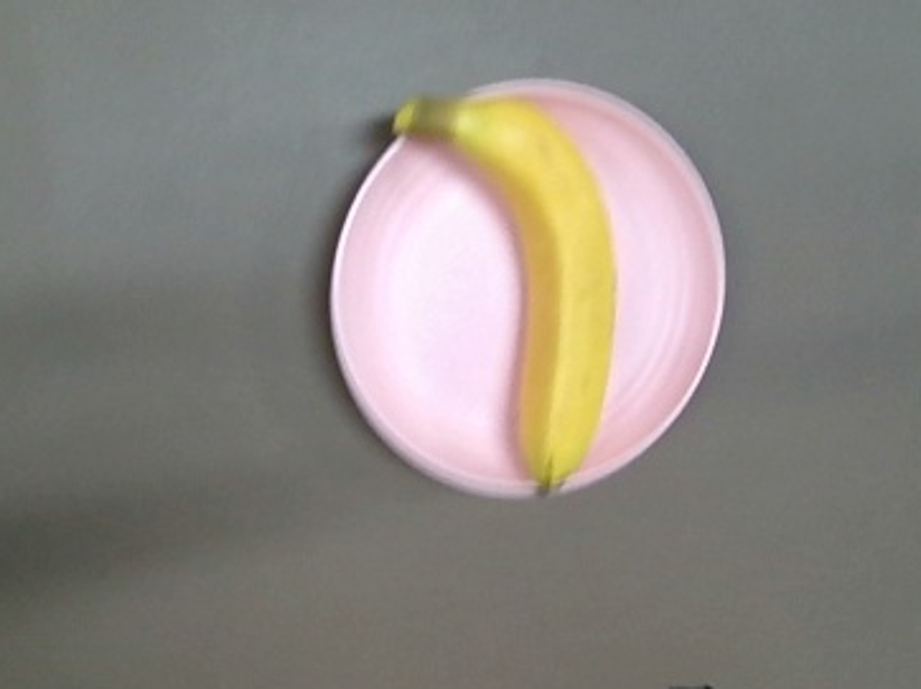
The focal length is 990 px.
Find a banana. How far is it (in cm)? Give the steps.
Position in the image: (530, 161)
Opposite edges: (474, 100), (599, 420)
Size in the image = √((599 − 474)² + (420 − 100)²) = 344 px
Actual size ≈ 16.1 cm
Depth = focal length × actual size ÷ size in the image = 990 × 16.1 ÷ 344 = 46.3 cm
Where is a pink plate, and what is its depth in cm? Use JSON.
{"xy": [428, 275], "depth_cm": 47.6}
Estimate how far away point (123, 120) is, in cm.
44.5
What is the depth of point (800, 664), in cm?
56.7
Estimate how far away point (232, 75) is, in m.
0.452
